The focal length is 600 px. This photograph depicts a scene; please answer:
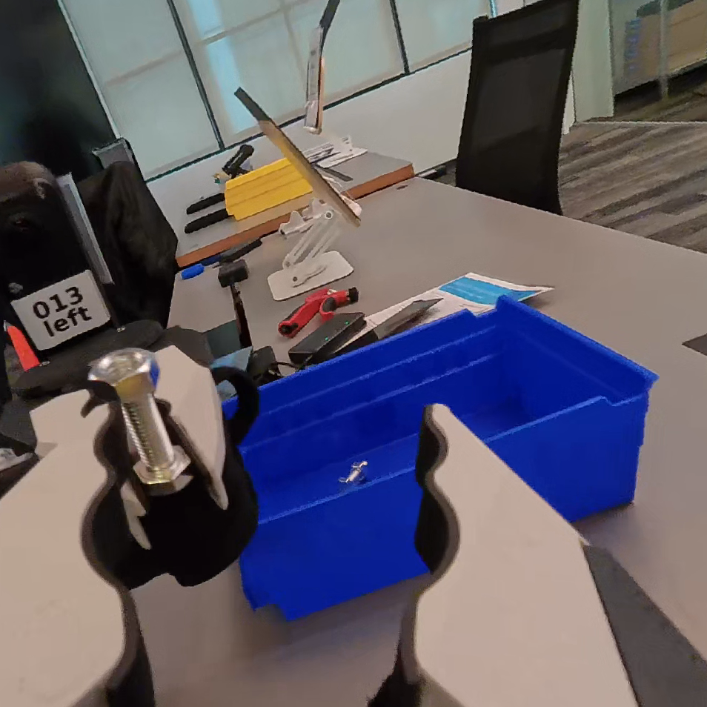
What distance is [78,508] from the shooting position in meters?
0.088

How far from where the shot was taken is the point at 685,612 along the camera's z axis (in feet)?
1.156

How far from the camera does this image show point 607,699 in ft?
0.218

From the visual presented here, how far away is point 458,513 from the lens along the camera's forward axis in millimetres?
97

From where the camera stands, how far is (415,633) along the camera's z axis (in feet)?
0.238

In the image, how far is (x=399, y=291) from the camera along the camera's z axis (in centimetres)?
105.8

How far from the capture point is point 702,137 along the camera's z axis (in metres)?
3.930
